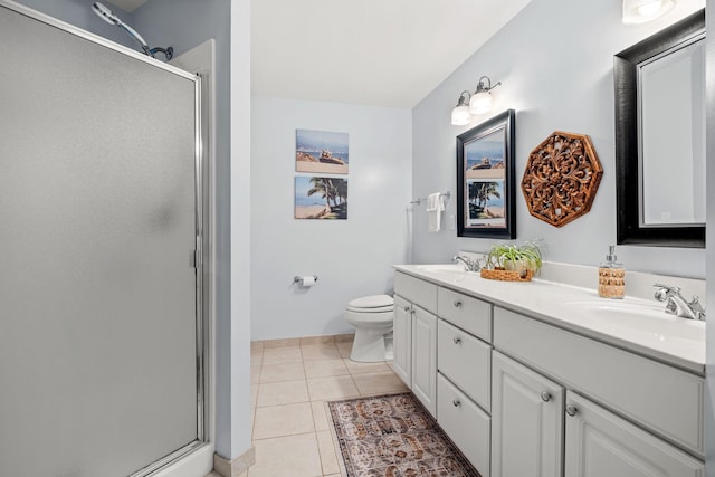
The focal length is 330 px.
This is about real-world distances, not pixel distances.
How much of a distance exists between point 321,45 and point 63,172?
69.0 inches

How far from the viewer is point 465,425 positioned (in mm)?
1453

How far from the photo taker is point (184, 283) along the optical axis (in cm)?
150

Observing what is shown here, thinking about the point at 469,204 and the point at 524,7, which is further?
the point at 469,204

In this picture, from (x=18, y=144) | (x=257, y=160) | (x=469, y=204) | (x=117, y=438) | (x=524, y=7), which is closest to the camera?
(x=18, y=144)

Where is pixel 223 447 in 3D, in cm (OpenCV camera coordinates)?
(-60, 94, 151)

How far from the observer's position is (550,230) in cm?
174

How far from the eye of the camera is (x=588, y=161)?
1.50 metres

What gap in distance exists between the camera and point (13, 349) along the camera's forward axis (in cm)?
103

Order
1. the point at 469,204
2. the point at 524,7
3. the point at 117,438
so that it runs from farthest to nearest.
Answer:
1. the point at 469,204
2. the point at 524,7
3. the point at 117,438

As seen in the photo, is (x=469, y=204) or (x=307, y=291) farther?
(x=307, y=291)

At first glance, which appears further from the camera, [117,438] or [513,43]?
[513,43]

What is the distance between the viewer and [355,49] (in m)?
2.34

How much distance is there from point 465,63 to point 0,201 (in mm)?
2652

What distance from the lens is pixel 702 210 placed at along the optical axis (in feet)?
3.65

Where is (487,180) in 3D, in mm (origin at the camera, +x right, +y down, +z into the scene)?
(869, -388, 2230)

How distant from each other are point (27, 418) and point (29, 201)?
684 mm

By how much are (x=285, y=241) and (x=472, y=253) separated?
5.52 ft

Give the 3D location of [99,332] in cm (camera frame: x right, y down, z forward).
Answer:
(-95, 34, 123)

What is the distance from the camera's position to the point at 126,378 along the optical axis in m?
1.30

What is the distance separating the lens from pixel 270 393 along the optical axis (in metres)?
2.27

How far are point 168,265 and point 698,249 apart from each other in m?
1.98

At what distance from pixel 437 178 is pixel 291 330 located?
1950 mm
